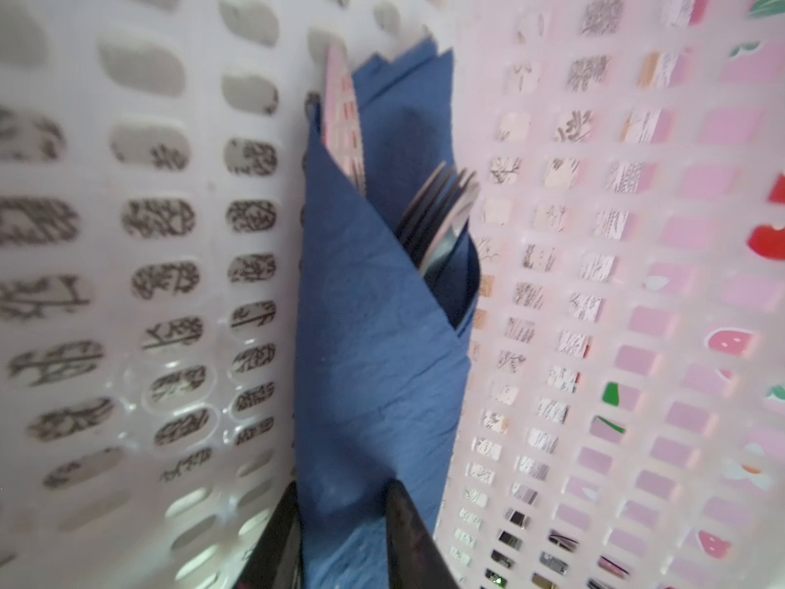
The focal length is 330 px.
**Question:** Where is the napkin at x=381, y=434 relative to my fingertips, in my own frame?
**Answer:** Right: 0.8 cm, up: 3.2 cm, back: 0.8 cm

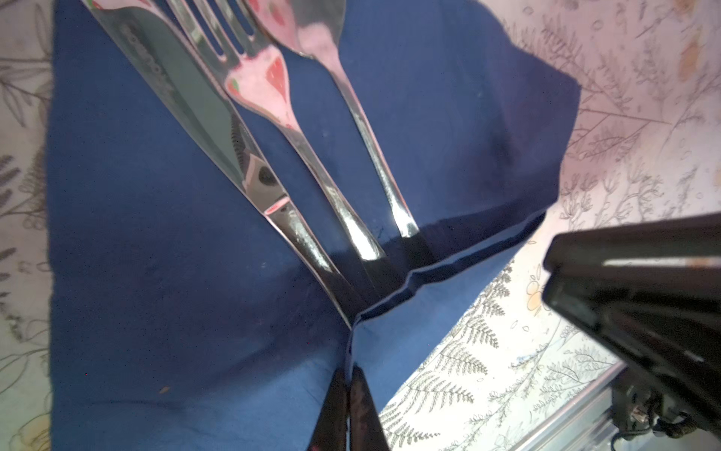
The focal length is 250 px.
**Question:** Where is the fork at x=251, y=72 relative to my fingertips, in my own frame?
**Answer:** Left: 3.1 cm, up: 9.6 cm, forward: 3.5 cm

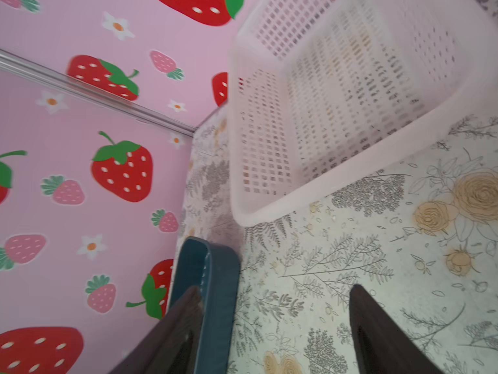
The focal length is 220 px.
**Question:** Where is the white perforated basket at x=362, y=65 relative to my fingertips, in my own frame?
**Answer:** Right: 12.4 cm, up: 7.7 cm, forward: 27.0 cm

